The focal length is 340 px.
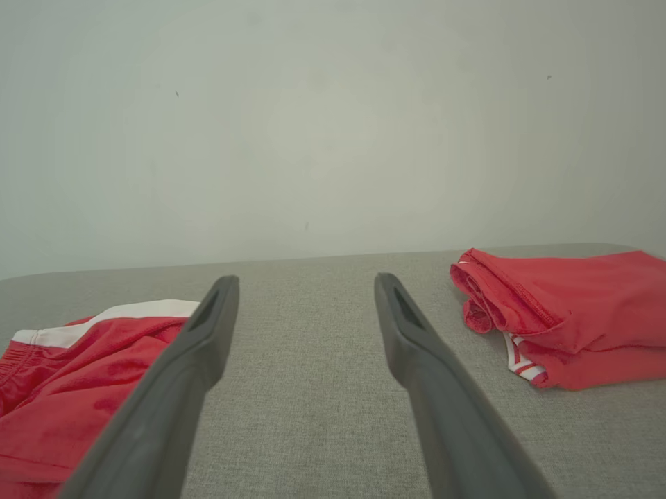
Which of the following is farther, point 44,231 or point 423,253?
point 44,231

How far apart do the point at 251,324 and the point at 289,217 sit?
0.335 m

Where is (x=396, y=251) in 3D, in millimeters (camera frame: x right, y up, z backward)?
(118, -4, -640)

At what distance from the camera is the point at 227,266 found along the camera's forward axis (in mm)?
487

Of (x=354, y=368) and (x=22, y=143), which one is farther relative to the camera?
(x=22, y=143)

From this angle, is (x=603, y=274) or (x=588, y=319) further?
(x=603, y=274)

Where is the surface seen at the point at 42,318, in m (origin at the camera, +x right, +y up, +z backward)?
(-0.348, -0.082, -0.379)

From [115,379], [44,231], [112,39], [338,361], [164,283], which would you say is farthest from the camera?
[44,231]

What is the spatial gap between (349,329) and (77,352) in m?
0.230

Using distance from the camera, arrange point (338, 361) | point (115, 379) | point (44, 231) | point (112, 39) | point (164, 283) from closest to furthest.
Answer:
point (115, 379) → point (338, 361) → point (164, 283) → point (112, 39) → point (44, 231)

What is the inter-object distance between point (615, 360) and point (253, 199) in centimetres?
55.2

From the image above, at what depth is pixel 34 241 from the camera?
27.76 inches

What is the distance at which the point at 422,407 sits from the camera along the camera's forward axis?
7.3cm

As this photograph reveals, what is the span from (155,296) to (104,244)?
15.57 inches

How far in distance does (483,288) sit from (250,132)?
1.523 feet

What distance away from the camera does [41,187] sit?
659mm

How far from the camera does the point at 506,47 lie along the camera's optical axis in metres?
0.517

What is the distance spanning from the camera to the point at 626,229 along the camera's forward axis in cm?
58.6

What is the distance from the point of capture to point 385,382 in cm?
24.9

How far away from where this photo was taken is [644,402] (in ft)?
0.714

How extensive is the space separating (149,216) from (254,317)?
448 mm

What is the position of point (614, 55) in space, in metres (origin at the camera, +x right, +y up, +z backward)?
(0.406, 0.280, -0.505)

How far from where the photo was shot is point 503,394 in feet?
0.762
